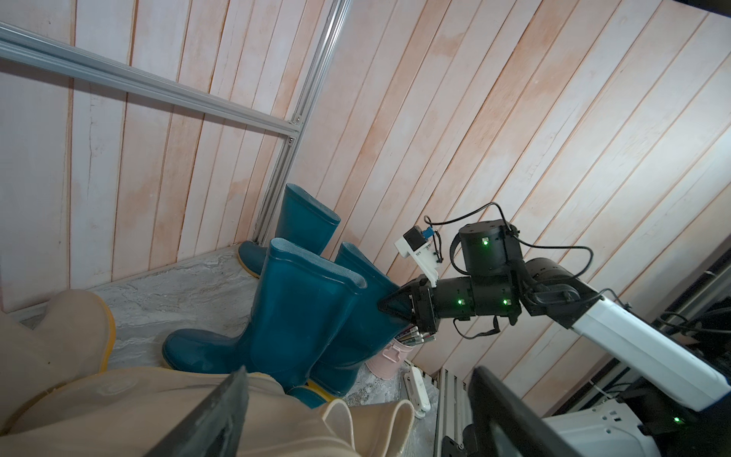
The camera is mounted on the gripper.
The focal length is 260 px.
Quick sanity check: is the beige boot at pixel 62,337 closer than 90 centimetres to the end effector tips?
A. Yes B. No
A
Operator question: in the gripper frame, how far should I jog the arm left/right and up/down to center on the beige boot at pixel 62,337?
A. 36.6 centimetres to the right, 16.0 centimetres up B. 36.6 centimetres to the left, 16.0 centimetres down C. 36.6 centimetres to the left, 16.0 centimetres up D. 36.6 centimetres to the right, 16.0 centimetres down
B
